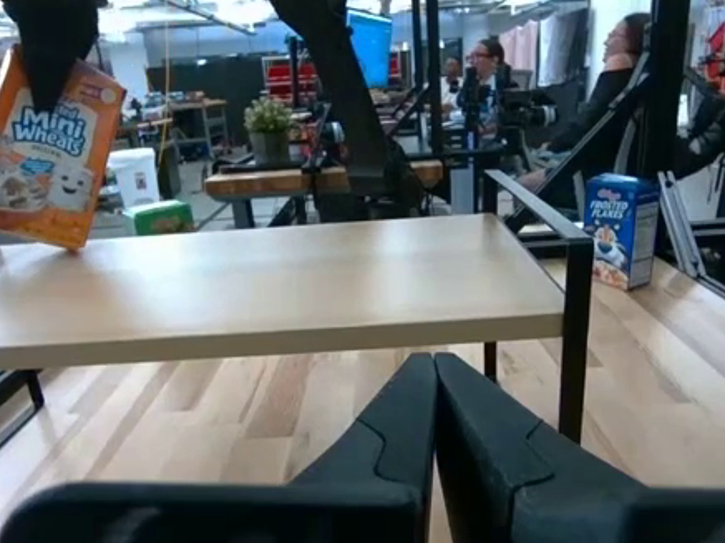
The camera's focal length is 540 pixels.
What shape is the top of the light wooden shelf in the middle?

Flat and rectangular

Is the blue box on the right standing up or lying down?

It is standing upright.

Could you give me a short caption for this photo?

A robot workspace with cereal boxes around a low wooden shelf, and people in the background.

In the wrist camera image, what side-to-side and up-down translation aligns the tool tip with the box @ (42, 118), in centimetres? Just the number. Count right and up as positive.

(-24.6, 3.9)

